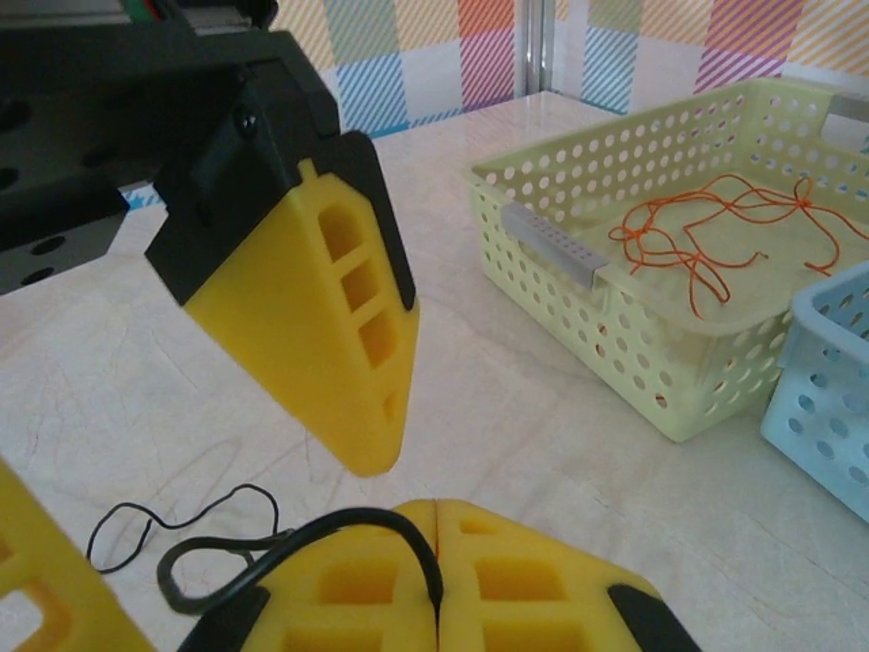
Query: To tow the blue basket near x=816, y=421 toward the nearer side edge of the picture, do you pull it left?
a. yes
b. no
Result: b. no
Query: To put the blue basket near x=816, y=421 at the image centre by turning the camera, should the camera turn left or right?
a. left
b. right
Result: b. right
